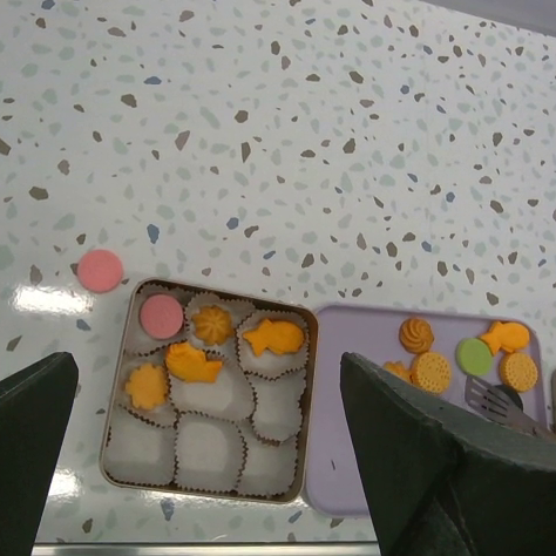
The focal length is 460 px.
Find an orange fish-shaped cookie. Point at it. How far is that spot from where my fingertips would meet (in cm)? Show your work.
Where the fingertips would meet: at (206, 360), depth: about 14.8 cm
Orange fish-shaped cookie: at (509, 337), depth: about 54.4 cm
Ahead = object depth - fingertip depth = 54.4 - 14.8 = 39.6 cm
Right of the fingertips: about 34.2 cm
Down from the fingertips: about 3.8 cm
Distance = sqrt(ahead^2 + right^2 + down^2) = sqrt(39.6^2 + 34.2^2 + 3.8^2) = 52.5 cm
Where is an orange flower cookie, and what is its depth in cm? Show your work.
Pixel: (415, 333)
Opposite edges: (416, 318), (416, 353)
Apparent size = 353 - 318 = 35 px
Real size: about 4.0 cm
Depth = focal length * real size / apparent size = 460 * 4.0 / 35 = 52.6 cm
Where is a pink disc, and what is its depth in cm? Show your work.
Pixel: (162, 310)
Opposite edges: (161, 295), (161, 339)
Apparent size = 339 - 295 = 44 px
Real size: about 4.4 cm
Depth = focal length * real size / apparent size = 460 * 4.4 / 44 = 46.0 cm
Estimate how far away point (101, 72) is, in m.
0.514
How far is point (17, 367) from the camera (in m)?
0.431
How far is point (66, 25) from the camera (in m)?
0.516
